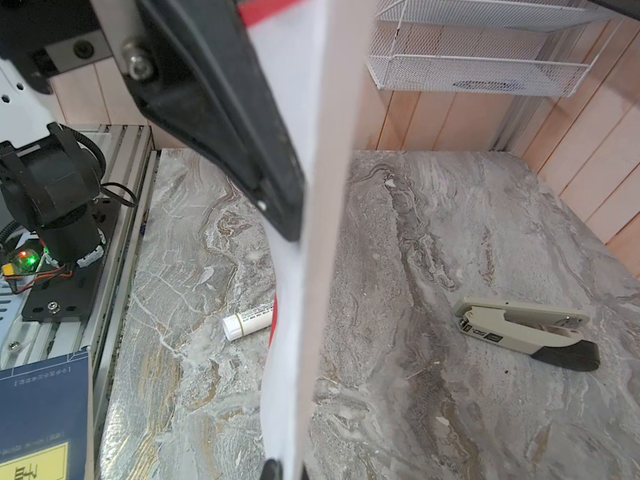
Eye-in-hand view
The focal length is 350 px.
<question>To place a caption next to the stapler inside the gap between the stapler and the gripper, should it sit to the right or left of the stapler?</question>
<answer>left</answer>
<question>The stapler lands on which side, left or right, if the image is flipped side-to-side?</question>
<answer>left</answer>
